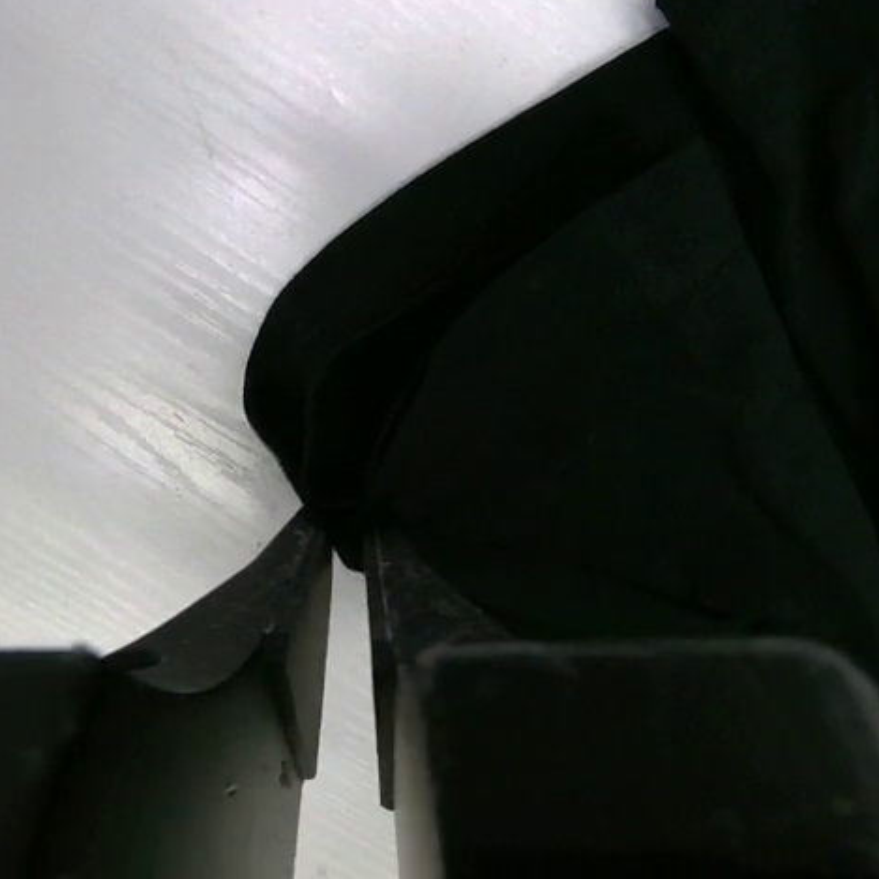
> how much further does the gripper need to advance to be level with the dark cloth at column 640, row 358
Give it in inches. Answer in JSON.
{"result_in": 0.9}
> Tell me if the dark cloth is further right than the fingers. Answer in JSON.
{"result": true}
